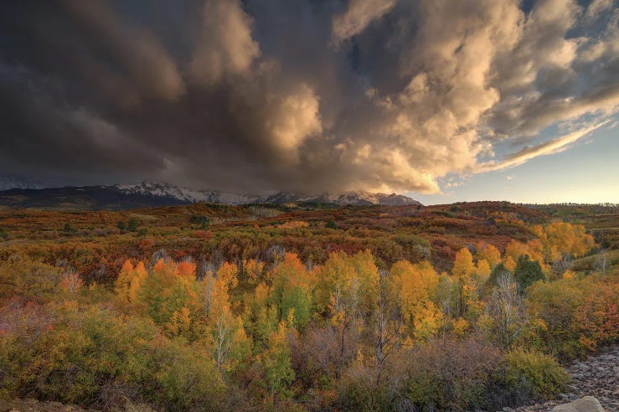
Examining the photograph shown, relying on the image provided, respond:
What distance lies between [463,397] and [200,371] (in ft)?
61.9

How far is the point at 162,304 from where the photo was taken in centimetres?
3809

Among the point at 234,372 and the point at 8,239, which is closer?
the point at 234,372

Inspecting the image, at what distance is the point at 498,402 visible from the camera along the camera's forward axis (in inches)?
690

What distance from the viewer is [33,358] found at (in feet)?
43.6

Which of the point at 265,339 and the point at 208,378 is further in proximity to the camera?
the point at 265,339

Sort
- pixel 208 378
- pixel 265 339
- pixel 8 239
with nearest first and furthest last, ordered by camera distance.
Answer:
pixel 208 378 < pixel 265 339 < pixel 8 239

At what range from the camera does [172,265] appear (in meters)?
59.3

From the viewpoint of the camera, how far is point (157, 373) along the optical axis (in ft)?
57.2

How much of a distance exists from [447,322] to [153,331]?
39.4m

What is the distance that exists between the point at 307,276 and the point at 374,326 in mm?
15932

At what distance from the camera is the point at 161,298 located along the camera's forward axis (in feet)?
131

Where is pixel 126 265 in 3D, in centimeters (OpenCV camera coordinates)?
(-4151, 1395, 5955)

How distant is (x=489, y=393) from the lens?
18.4 meters

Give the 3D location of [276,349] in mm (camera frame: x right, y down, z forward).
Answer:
(-3991, 17668, 31942)

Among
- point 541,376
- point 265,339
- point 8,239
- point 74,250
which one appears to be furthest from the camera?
point 8,239

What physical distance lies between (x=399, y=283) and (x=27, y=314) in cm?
4822

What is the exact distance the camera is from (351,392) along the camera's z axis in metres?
21.3

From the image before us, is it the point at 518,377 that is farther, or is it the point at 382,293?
the point at 382,293

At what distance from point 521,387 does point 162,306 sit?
40907mm

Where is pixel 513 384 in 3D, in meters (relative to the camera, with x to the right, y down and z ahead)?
(13.93, 12.30, 17.97)

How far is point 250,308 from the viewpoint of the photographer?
46.1 meters

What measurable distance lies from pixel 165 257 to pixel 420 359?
68.4m
